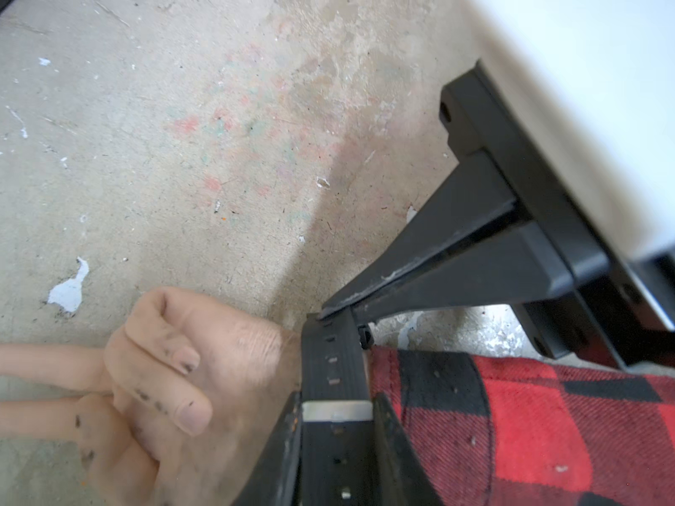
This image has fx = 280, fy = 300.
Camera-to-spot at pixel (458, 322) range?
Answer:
17 cm
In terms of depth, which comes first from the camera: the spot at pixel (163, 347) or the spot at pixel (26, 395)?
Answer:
The spot at pixel (163, 347)
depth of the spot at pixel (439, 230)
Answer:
9 cm
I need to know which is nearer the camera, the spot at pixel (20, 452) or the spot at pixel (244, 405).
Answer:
The spot at pixel (244, 405)
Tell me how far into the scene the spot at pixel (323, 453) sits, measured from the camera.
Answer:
8 cm
